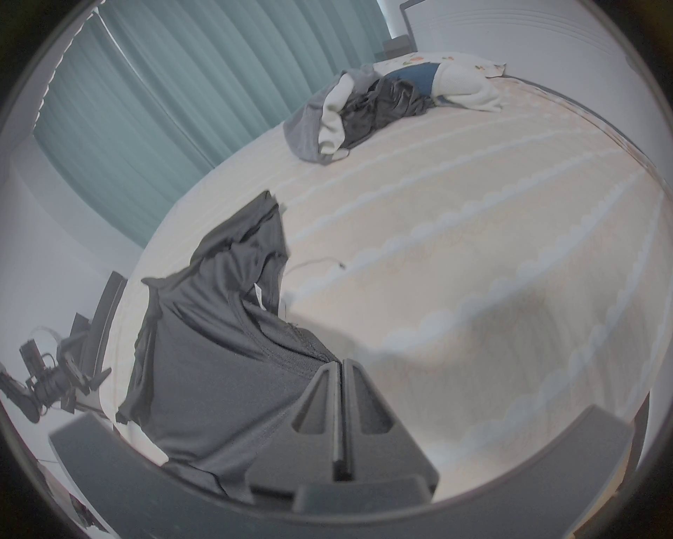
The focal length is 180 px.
Operator: Find the depth of the spot at pixel column 437, row 337. Answer in inches.
Robot: 4.3
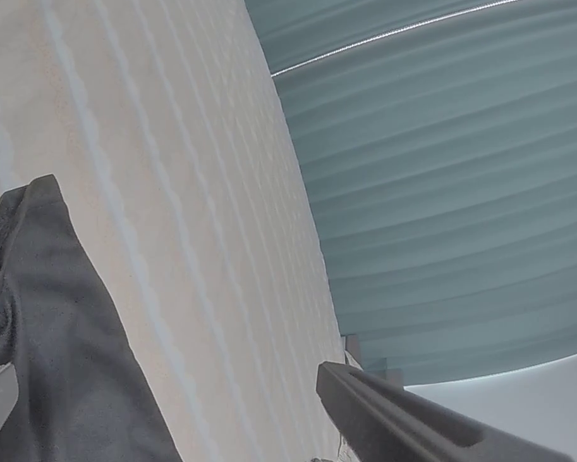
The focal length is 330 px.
Operator: Find the depth of the spot at pixel column 350, row 86. Answer in inches.
Robot: 54.2
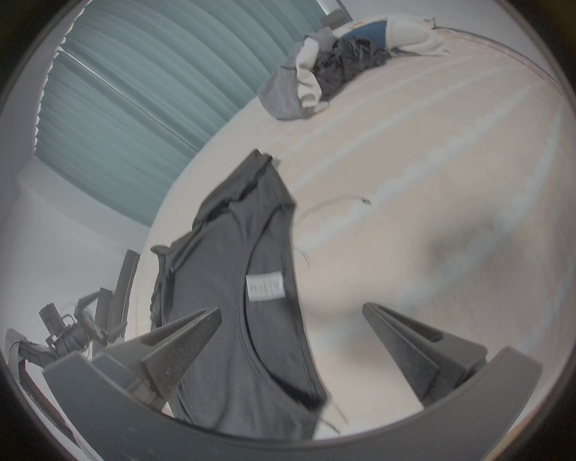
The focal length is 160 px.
Operator: Find the depth of the spot at pixel column 371, row 173. Answer in inches.
Robot: 5.1
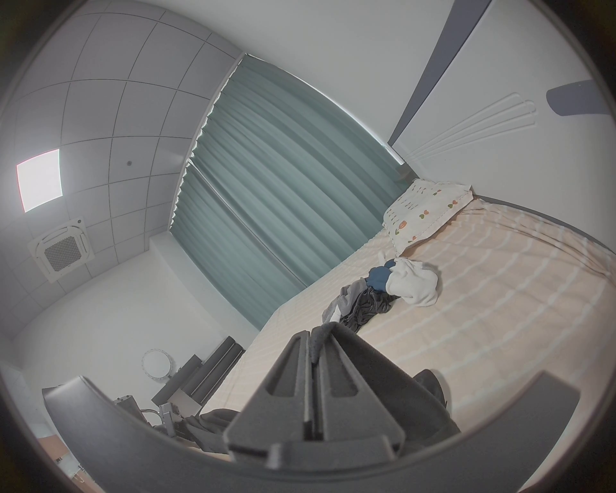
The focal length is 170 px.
Operator: Find the depth of the spot at pixel column 235, row 375. Answer in inches.
Robot: 41.0
